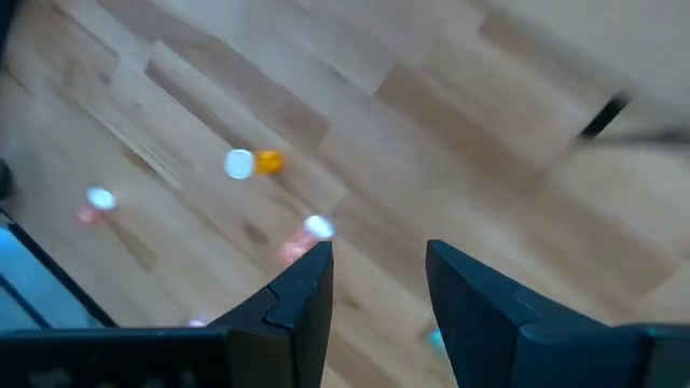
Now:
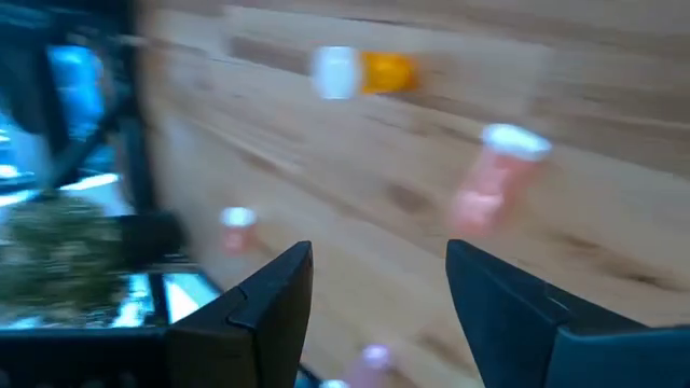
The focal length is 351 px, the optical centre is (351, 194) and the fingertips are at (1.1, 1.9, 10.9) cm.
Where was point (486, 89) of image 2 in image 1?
[315, 193]
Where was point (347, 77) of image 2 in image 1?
[248, 169]
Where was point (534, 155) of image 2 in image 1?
[326, 235]
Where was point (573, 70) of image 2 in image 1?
[352, 204]
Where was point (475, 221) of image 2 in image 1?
[289, 260]
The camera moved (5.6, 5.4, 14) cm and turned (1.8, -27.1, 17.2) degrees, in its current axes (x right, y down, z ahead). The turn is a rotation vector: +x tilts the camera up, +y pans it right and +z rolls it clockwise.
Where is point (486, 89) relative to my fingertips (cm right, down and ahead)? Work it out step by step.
Match in image 1: (315, 193)
Lens distortion: small
Corrected for the turn = (315, 193) rotated by (-1.8, 27.1, -17.2) degrees = (488, 189)
Disparity in y = 189 - 89 = 100 px
Pixels from centre = 189 - 194 = -5 px
Depth = (focal length × move down - pixels from centre × move ahead) / disparity = (351 × 5.4 - (-5) × 14) / 100 = (1895.4 - (-70)) / 100 = 1965.4 / 100 = 19.7 cm
Right of the camera = (x - centre x) × depth / focal length = (486 - 351) × 19.7 / 351 = 7.6 cm
Down from the camera = (y - centre y) × depth / focal length = (89 - 194) × 19.7 / 351 = -5.9 cm
Offset = (right, down, depth) - fingertips = (7.6, -5.9, 19.7) - (1.1, 1.9, 10.9) = (6.5, -7.8, 8.8) cm
Is that point where the fingertips would close? no
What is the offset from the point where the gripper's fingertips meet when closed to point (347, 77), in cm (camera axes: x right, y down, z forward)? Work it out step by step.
Match in image 1: (248, 169)
Lens distortion: small
Corrected for the turn = (248, 169) rotated by (-1.8, 27.1, -17.2) degrees = (414, 187)
Disparity in y = 187 - 77 = 110 px
Pixels from centre = 187 - 194 = -7 px
Depth = (focal length × move down - pixels from centre × move ahead) / disparity = (351 × 5.4 - (-7) × 14) / 110 = (1895.4 - (-98)) / 110 = 1993.4 / 110 = 18.1 cm
Right of the camera = (x - centre x) × depth / focal length = (347 - 351) × 18.1 / 351 = -0.2 cm
Down from the camera = (y - centre y) × depth / focal length = (77 - 194) × 18.1 / 351 = -6.0 cm
Offset = (right, down, depth) - fingertips = (-0.2, -6.0, 18.1) - (1.1, 1.9, 10.9) = (-1.3, -7.9, 7.2) cm
Is that point where the fingertips would close? no
